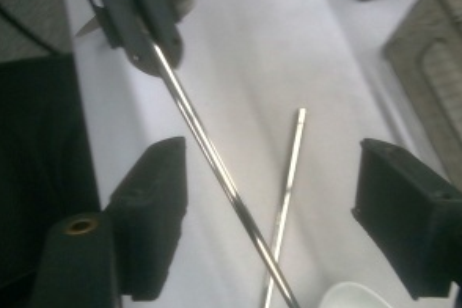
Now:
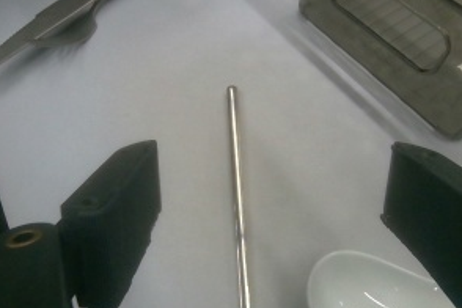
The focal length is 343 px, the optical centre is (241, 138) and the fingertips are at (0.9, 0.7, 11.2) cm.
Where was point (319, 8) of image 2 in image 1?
[403, 61]
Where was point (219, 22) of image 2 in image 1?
[307, 36]
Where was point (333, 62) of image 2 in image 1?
[396, 110]
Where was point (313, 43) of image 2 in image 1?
[384, 85]
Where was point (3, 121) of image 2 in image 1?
[101, 77]
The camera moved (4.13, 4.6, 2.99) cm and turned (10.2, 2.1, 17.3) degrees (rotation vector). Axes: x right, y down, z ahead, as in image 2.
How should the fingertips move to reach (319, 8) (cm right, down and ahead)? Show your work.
Same point in image 1: (403, 61)
Lens distortion: small
Corrected for the turn = (403, 61) rotated by (-10.2, -2.1, -17.3) degrees = (363, 83)
Shift in y = 83 - 8 = 75 px
Pixels from centre = 83 - 138 = -55 px
Depth = (focal length * move down - pixels from centre * move ahead) / shift = (343 * 4.6 - (-55) * 2.99) / 75 = (1577.8 - (-164.45)) / 75 = 1742.25 / 75 = 23.2 cm
Right of the camera = (x - centre x) * depth / focal length = (319 - 241) * 23.2 / 343 = 5.3 cm
Down from the camera = (y - centre y) * depth / focal length = (8 - 138) * 23.2 / 343 = -8.8 cm
From the fingertips = (right, down, depth) - fingertips = (5.3, -8.8, 23.2) - (0.9, 0.7, 11.2) = (4.4, -9.5, 12.0) cm
Between the fingers? no
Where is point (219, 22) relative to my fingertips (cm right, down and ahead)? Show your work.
Same point in image 1: (307, 36)
Lens distortion: small
Corrected for the turn = (307, 36) rotated by (-10.2, -2.1, -17.3) degrees = (269, 87)
Shift in y = 87 - 22 = 65 px
Pixels from centre = 87 - 138 = -51 px
Depth = (focal length * move down - pixels from centre * move ahead) / shift = (343 * 4.6 - (-51) * 2.99) / 65 = (1577.8 - (-152.49)) / 65 = 1730.29 / 65 = 26.6 cm
Right of the camera = (x - centre x) * depth / focal length = (219 - 241) * 26.6 / 343 = -1.7 cm
Down from the camera = (y - centre y) * depth / focal length = (22 - 138) * 26.6 / 343 = -9.0 cm
From the fingertips = (right, down, depth) - fingertips = (-1.7, -9.0, 26.6) - (0.9, 0.7, 11.2) = (-2.6, -9.7, 15.4) cm
Between the fingers? no
